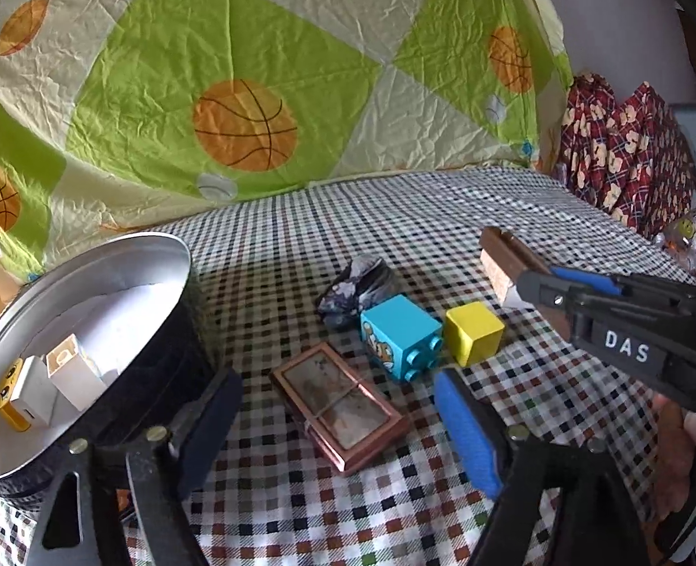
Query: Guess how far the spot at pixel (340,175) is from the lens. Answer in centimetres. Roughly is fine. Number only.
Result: 49
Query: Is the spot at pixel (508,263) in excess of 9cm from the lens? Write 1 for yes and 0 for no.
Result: 1
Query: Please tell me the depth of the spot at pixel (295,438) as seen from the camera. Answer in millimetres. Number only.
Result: 139
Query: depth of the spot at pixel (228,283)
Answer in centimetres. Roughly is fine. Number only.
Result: 27
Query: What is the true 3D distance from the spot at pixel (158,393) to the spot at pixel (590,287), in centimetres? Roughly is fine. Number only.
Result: 21
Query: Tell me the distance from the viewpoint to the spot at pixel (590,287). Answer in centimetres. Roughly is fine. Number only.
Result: 11
